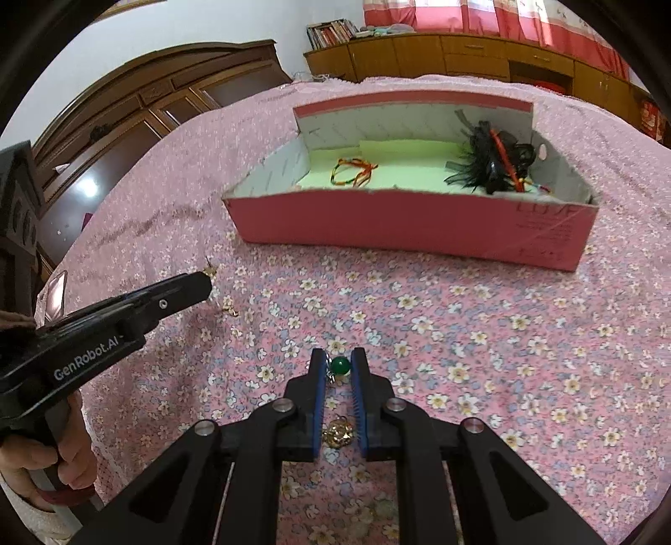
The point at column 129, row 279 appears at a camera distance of 10.0 in.
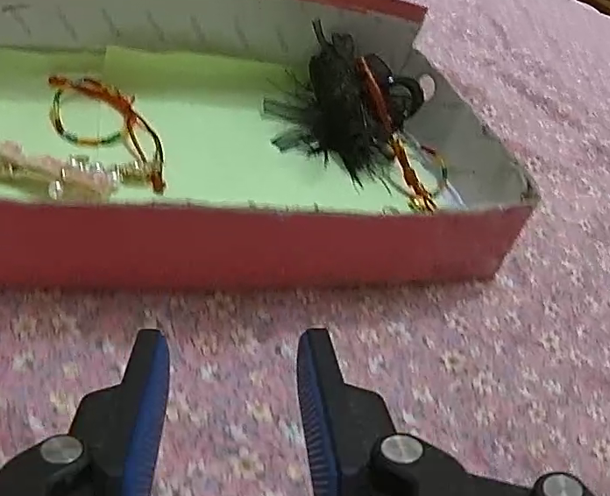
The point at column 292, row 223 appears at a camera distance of 7.5 in.
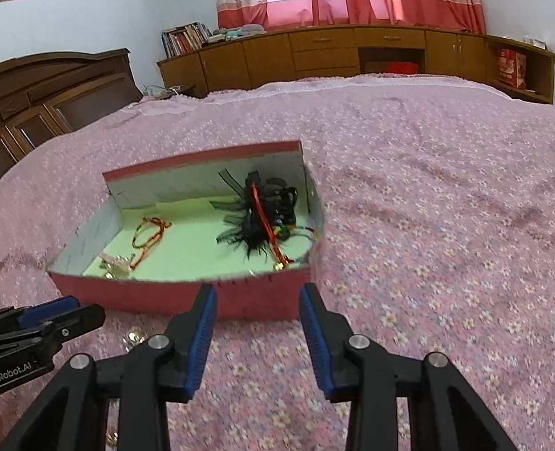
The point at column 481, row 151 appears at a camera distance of 11.7 in.
